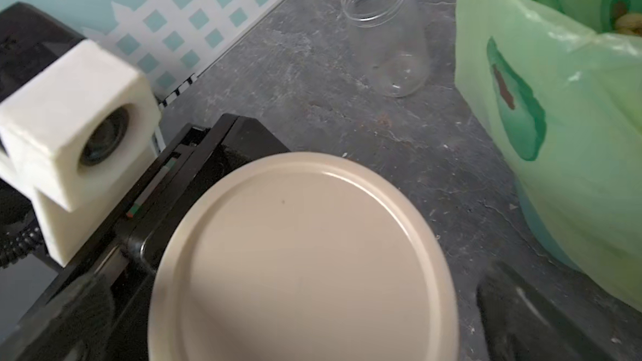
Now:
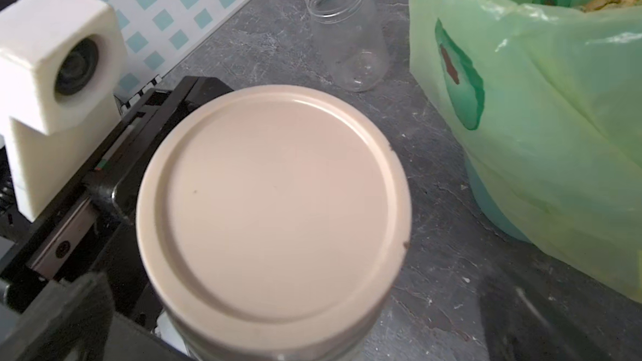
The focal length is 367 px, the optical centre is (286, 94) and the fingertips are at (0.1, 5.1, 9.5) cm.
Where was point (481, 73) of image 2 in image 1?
[543, 104]
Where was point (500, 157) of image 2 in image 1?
[562, 194]
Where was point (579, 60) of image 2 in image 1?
out of view
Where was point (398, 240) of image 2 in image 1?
[446, 327]
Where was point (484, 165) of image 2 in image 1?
[541, 198]
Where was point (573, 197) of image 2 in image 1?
out of view
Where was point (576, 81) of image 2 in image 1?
out of view
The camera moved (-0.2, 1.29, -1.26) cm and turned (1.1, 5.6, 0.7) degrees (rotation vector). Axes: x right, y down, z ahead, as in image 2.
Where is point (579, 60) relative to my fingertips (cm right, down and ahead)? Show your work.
In image 1: out of view, so can't triangulate
Depth ≈ 11.7 cm
Right of the camera = (x − centre x) × depth / focal length = (579 − 286) × 11.7 / 367 = 9.3 cm
Down from the camera = (y − centre y) × depth / focal length = (60 − 94) × 11.7 / 367 = -1.1 cm
Offset = (right, down, depth) − fingertips = (9.3, -1.1, 11.7) − (0.1, 5.1, 9.5) = (9.2, -6.2, 2.2) cm
If I closed now, would that point be between the fingertips? no
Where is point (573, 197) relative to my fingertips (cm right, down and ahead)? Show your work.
In image 1: out of view, so can't triangulate
Depth ≈ 16.9 cm
Right of the camera ≈ 13.3 cm
Down from the camera ≈ 4.4 cm
Offset = (right, down, depth) − fingertips = (13.3, 4.4, 16.9) − (0.1, 5.1, 9.5) = (13.2, -0.7, 7.4) cm
If I closed now, would that point be between the fingertips? no
